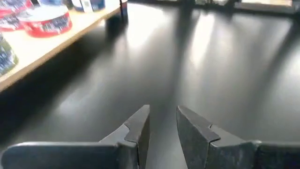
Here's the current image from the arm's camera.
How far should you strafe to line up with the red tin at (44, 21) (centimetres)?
Approximately 20.0 centimetres to the left.
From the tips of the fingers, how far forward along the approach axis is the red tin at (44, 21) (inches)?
7.6 inches or so.
